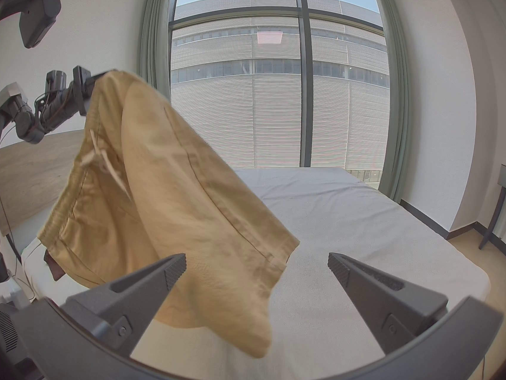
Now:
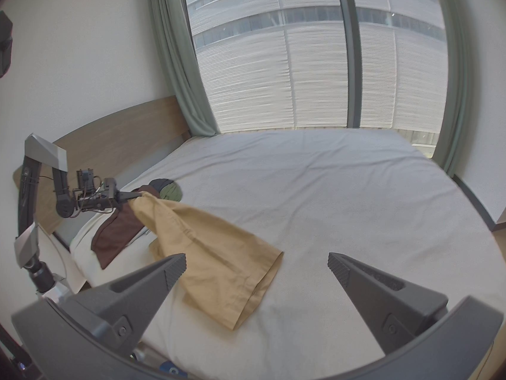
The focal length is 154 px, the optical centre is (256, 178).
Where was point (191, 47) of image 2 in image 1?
[168, 80]
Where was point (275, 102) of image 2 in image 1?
[236, 142]
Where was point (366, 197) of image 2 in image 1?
[312, 219]
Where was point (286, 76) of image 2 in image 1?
[249, 120]
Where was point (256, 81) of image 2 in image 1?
[222, 122]
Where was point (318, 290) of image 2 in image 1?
[272, 292]
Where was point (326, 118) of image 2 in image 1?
[281, 159]
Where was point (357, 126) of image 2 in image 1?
[308, 166]
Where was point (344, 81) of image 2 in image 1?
[298, 128]
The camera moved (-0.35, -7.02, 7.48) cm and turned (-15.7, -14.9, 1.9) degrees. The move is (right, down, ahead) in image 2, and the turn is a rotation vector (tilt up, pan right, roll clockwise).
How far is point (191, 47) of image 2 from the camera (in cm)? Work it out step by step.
Same point in image 1: (168, 80)
Lens distortion: too large to triangulate
Estimated depth: about 104.2 cm
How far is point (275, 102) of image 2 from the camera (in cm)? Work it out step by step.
Same point in image 1: (236, 142)
Lens distortion: small
Without the rotation = (236, 142) rotated by (15.7, 14.9, -1.9) degrees = (274, 93)
Disparity in y = 93 - 102 = -9 px, too small to triangulate
Estimated depth: about 129.3 cm
